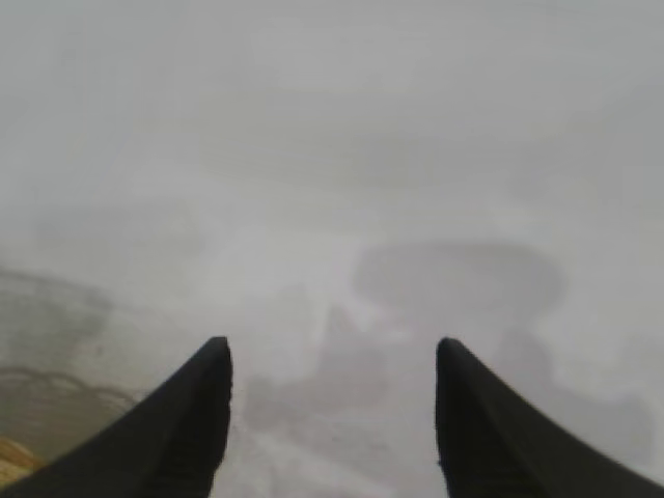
Depth reading at the point at (215, 138)? No need to be exact. Reply in plain English.
Approximately 0.27 meters.
How far is it from the point at (114, 482) over to the point at (215, 138)? No need to be exact. Reply in plain English.
Roughly 0.22 meters in a straight line.
If I drew a straight line from the point at (103, 306) to the point at (259, 112), how long would it be? No need to be exact. Reply in plain English.
I'd say 0.12 meters.
